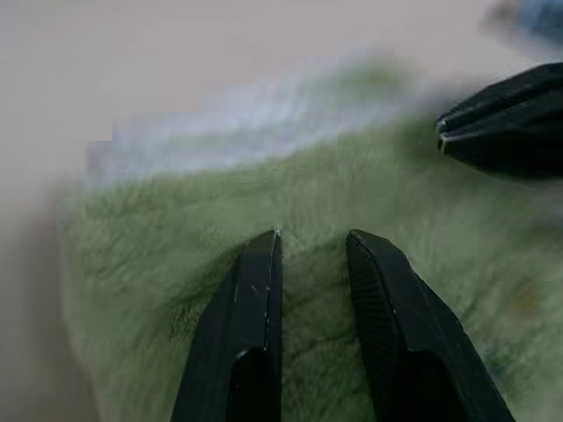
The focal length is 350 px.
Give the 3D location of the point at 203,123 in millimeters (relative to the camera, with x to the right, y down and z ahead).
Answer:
(-26, -30, 116)

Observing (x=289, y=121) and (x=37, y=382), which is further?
(x=289, y=121)

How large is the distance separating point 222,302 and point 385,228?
2.33 inches

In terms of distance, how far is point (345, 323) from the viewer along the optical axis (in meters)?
0.086

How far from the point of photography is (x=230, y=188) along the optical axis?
104 mm

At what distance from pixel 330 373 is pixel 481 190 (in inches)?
3.02

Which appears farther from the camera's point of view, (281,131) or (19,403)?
(281,131)

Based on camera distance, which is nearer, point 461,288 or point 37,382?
point 37,382

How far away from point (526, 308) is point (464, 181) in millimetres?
43

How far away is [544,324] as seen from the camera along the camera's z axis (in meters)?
0.086

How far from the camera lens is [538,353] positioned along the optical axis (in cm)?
8.1

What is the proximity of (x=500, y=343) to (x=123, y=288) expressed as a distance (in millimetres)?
92

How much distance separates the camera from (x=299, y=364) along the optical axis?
0.260 feet

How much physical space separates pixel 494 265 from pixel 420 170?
0.038 meters

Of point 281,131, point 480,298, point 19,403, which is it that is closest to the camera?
point 19,403

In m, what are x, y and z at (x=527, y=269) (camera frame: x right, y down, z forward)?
(0.069, 0.016, 0.096)

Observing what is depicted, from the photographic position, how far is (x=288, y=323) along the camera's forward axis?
0.085 metres

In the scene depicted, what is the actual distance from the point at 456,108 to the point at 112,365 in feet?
0.399

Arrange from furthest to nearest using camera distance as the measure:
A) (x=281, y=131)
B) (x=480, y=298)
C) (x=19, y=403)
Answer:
(x=281, y=131)
(x=480, y=298)
(x=19, y=403)

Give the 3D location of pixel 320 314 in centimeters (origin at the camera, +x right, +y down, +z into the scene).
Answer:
(1.0, 2.6, 8.7)

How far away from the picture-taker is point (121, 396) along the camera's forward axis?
0.071 metres

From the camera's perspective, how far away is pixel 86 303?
0.078 meters

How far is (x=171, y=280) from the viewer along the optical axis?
0.087 m
